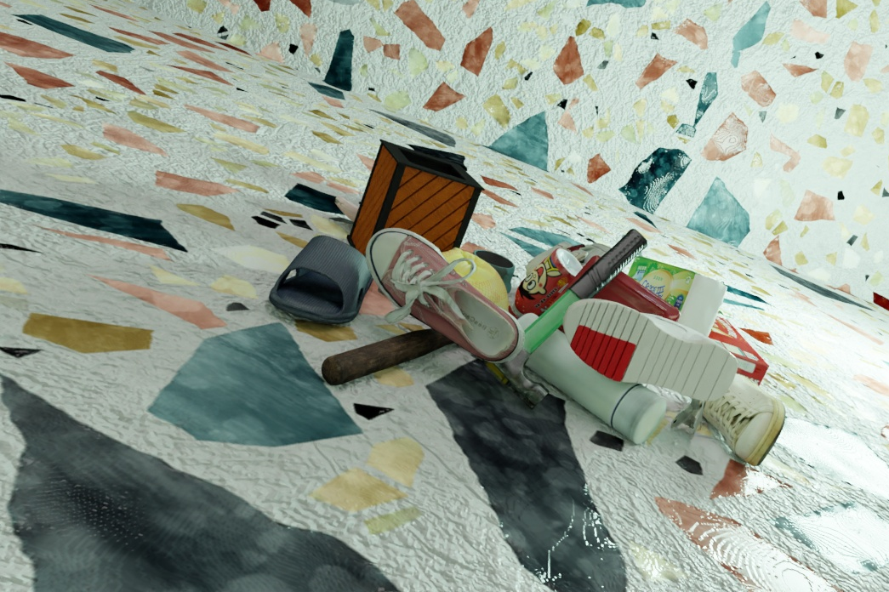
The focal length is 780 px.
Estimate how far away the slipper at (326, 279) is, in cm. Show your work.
Edges: (340, 240), (302, 320)
True size across the view ≈ 11.4 cm
Size in the image = sqrt((340 - 302)^2 + (320 - 240)^2) = 89 px
Distance from the camera = focal length * true size / size in the image = 780 * 11.4 / 89 = 99.9 cm
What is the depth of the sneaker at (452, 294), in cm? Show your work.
Edges: (366, 258), (521, 330)
True size across the view ≈ 20.0 cm
Size in the image = sqrt((521 - 366)^2 + (330 - 258)^2) = 171 px
Distance from the camera = focal length * true size / size in the image = 780 * 20.0 / 171 = 91.2 cm
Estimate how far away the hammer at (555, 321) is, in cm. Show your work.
Edges: (634, 230), (523, 397)
True size across the view ≈ 26.4 cm
Size in the image = sqrt((634 - 523)^2 + (397 - 230)^2) = 201 px
Distance from the camera = focal length * true size / size in the image = 780 * 26.4 / 201 = 102.4 cm
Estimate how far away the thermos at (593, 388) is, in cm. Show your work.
Edges: (536, 348), (658, 429)
True size across the view ≈ 18.9 cm
Size in the image = sqrt((658 - 536)^2 + (429 - 348)^2) = 146 px
Distance from the camera = focal length * true size / size in the image = 780 * 18.9 / 146 = 101.0 cm
